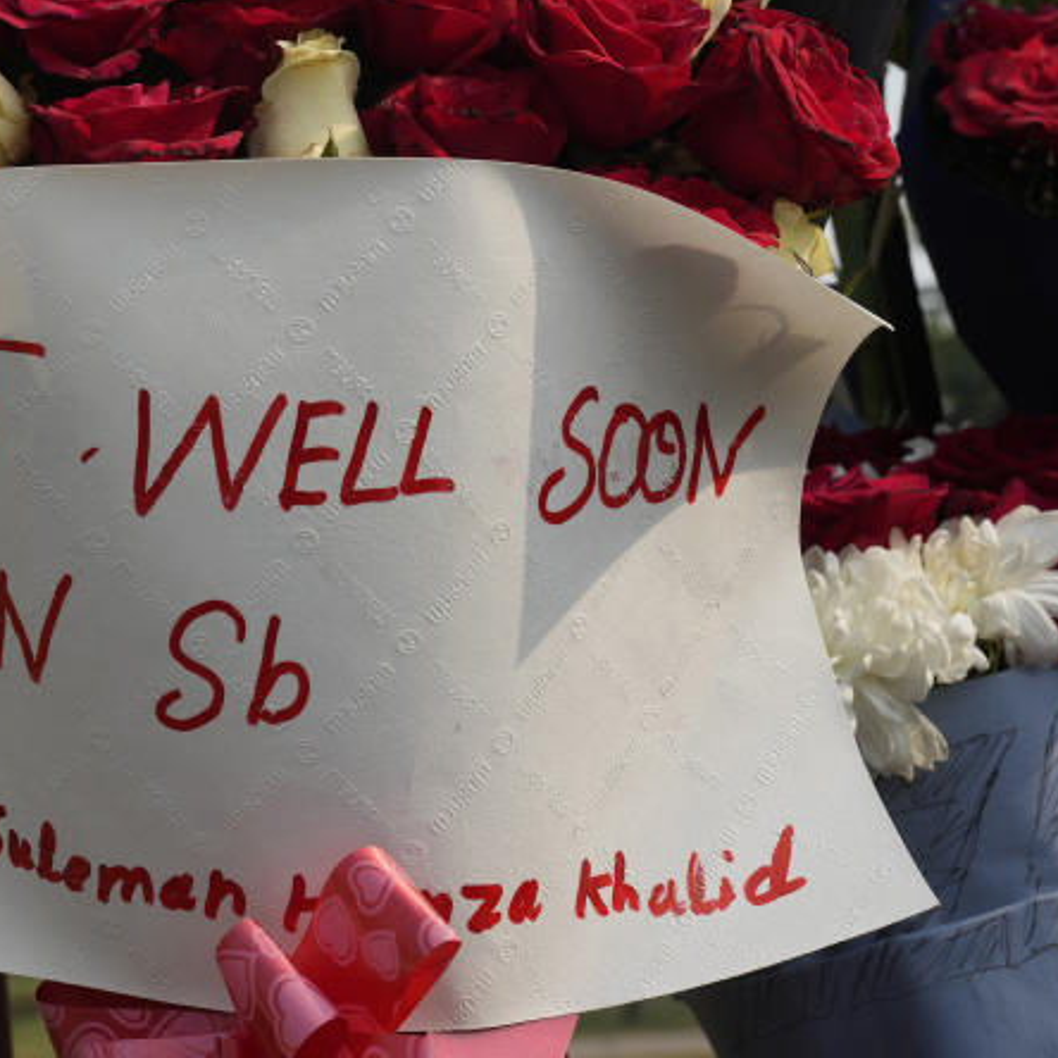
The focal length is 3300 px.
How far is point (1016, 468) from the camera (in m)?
1.050
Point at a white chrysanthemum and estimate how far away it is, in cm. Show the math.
Pixel: (890, 649)
Edge pixels: (866, 551), (918, 770)
Span in pixels = sqrt((918 - 866)^2 + (770 - 551)^2) = 225 px
Actual span ≈ 6.5 cm
Depth = focal length * actual span / span in pixels = 3300 * 6.5 / 225 = 95.3 cm
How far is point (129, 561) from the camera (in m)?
0.816
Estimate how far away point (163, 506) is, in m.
0.814
